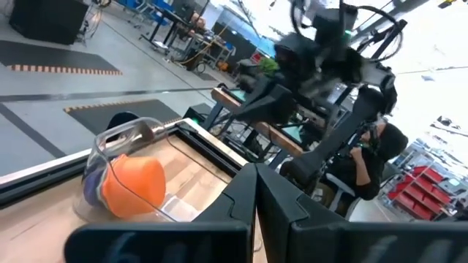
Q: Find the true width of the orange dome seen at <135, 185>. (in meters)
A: About 0.087 m.
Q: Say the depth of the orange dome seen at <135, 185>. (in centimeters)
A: About 31.1 cm.
